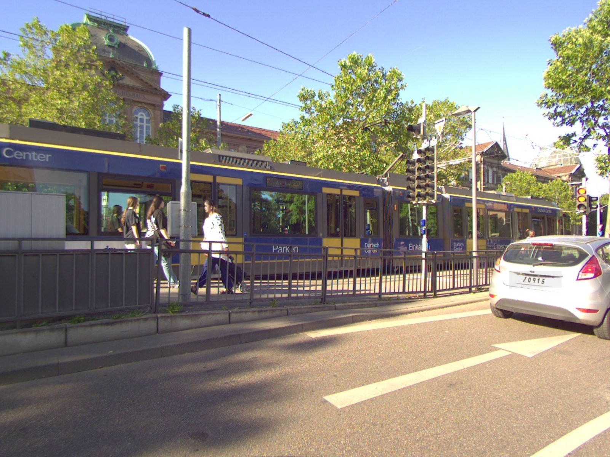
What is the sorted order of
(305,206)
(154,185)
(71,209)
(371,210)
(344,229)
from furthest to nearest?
(371,210), (344,229), (305,206), (154,185), (71,209)

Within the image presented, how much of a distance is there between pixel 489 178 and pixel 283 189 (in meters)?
74.4

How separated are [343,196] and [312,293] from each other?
518cm

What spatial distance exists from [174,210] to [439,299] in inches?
216

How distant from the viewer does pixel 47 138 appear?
726 cm

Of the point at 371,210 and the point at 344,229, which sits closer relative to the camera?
the point at 344,229

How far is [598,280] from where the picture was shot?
5558 mm

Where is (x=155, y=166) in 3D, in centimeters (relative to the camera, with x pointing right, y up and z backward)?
(-337, 134, -832)

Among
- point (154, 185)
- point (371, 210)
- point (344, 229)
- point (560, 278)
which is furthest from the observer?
point (371, 210)

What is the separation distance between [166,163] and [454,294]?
23.1ft

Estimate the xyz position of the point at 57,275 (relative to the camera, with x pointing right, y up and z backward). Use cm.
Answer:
(-282, -51, -416)

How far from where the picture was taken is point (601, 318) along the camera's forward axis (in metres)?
5.53

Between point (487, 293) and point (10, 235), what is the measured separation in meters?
6.79

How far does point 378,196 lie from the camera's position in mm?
12901

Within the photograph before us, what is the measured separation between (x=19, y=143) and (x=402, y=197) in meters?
11.1

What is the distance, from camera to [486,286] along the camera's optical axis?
644 cm

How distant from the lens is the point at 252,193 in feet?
40.5

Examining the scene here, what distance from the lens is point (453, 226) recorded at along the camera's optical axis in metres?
15.5

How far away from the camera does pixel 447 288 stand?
9136 millimetres

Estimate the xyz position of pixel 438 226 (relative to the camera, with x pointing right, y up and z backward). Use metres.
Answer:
(5.20, 0.08, -14.94)

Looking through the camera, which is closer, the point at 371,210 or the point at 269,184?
the point at 269,184

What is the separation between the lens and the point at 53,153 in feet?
23.5

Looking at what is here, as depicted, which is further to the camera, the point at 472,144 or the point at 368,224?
the point at 368,224
